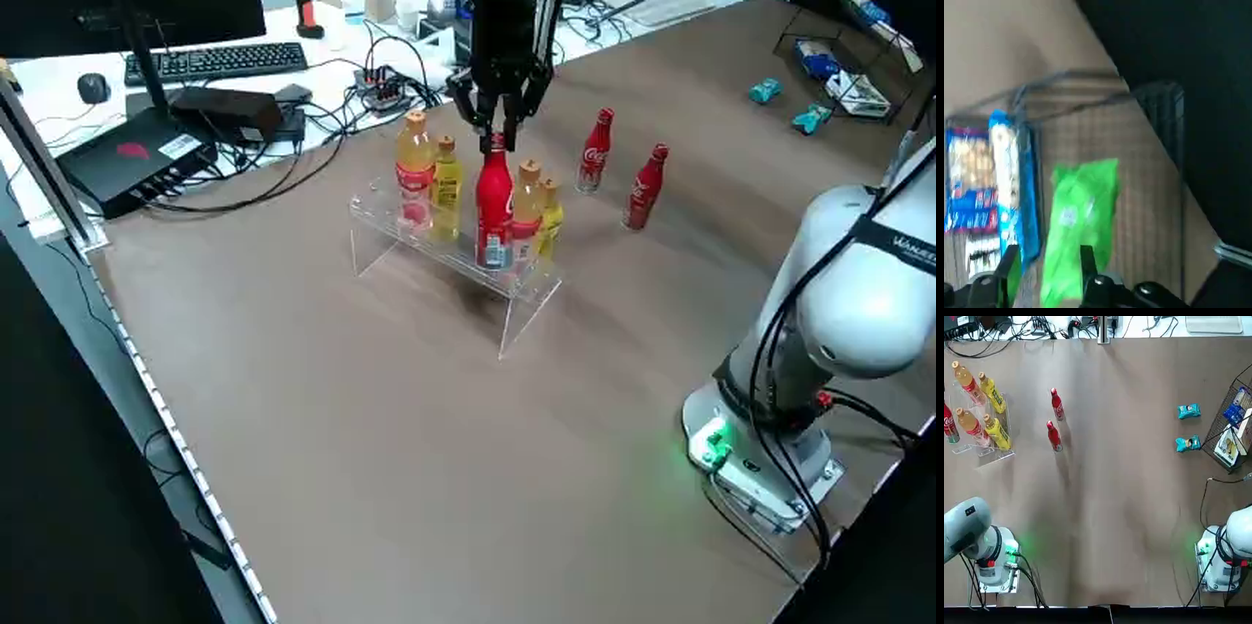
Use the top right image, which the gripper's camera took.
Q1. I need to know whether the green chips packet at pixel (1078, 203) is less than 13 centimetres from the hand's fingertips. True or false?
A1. True

